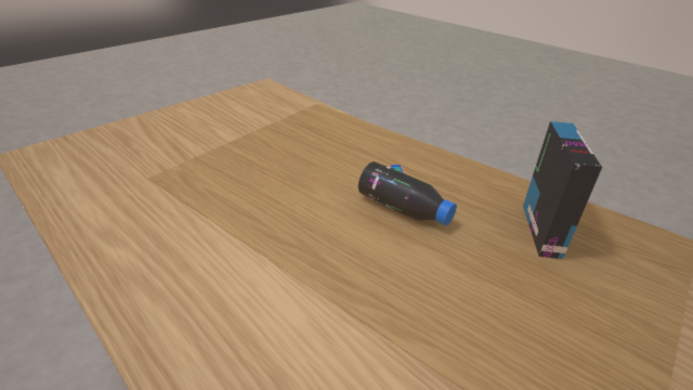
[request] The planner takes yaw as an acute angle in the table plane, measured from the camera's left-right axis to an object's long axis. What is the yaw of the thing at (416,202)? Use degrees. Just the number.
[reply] 39
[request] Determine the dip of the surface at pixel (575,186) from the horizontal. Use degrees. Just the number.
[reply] 90
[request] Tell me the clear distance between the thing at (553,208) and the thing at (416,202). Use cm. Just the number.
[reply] 9.8
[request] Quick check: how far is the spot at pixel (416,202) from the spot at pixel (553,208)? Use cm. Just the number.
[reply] 15.5
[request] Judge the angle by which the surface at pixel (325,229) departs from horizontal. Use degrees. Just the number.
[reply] 0
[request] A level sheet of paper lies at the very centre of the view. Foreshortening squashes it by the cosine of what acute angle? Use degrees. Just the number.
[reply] 55
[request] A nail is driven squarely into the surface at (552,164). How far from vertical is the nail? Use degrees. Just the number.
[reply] 90
